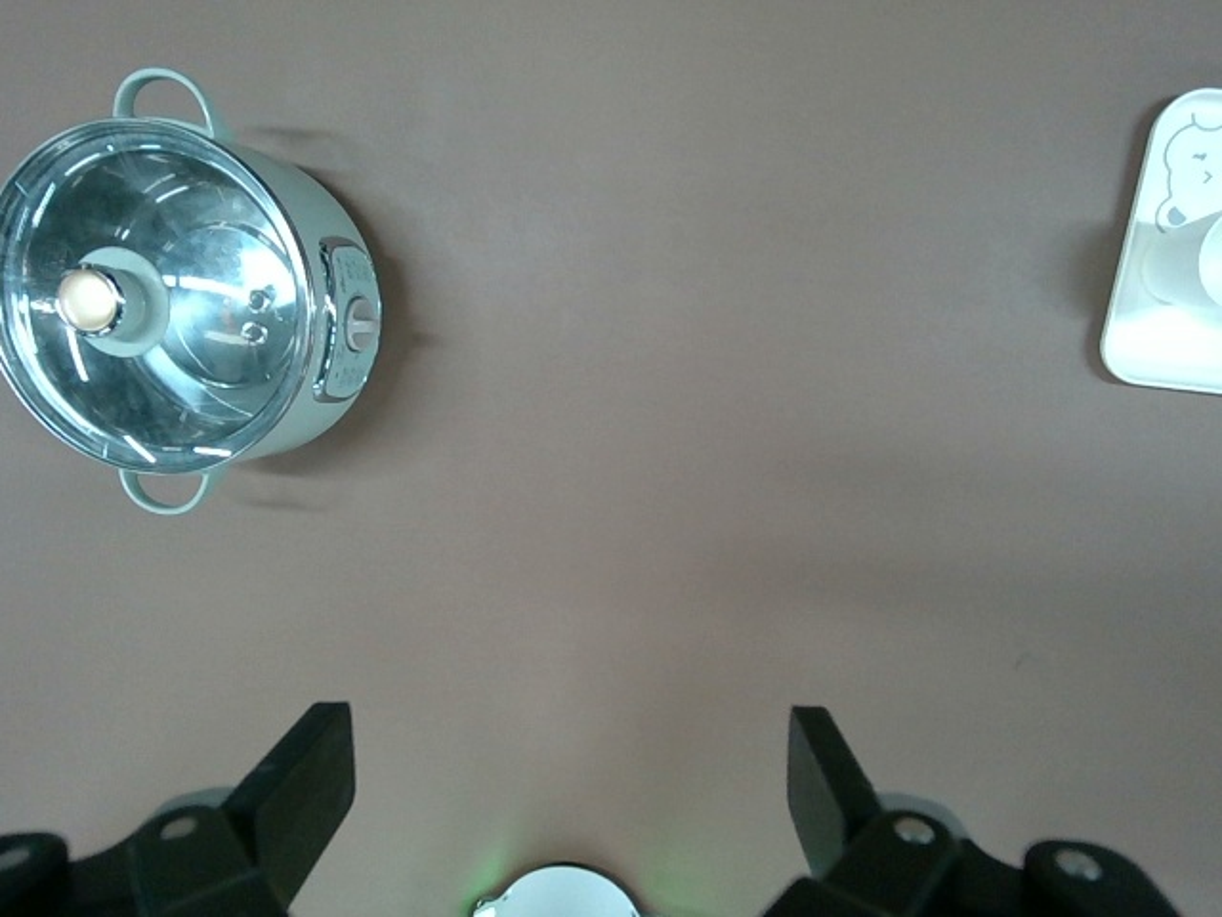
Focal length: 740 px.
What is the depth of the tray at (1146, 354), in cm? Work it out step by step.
Physical size ≈ 21.0 cm
Edges: (1160, 111), (1160, 388)
Apparent size = 388 - 111 = 277 px
Depth = focal length × physical size / apparent size = 740 × 21.0 / 277 = 56.1 cm
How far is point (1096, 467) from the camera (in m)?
0.614
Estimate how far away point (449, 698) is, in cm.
69.5
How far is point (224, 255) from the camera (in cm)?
58.7
